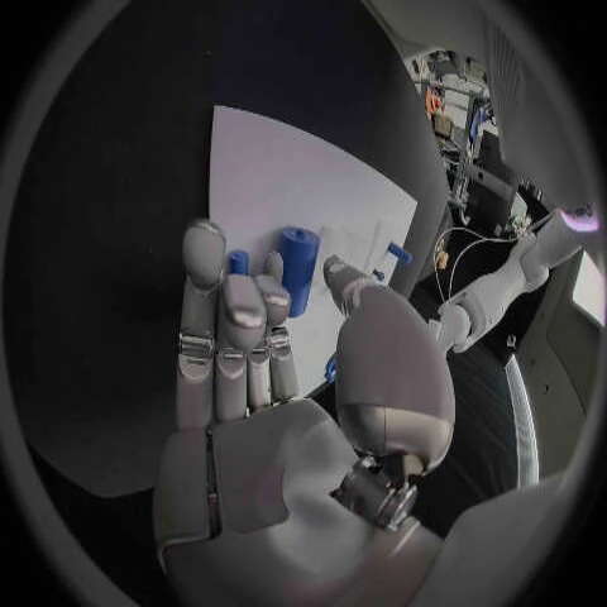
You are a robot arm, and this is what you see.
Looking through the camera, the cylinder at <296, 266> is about 133 millimetres away.
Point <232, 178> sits 99 millimetres from the camera.
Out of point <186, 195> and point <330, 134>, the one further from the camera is point <330, 134>.
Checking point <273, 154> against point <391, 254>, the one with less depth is point <273, 154>.
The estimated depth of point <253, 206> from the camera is 119 millimetres.
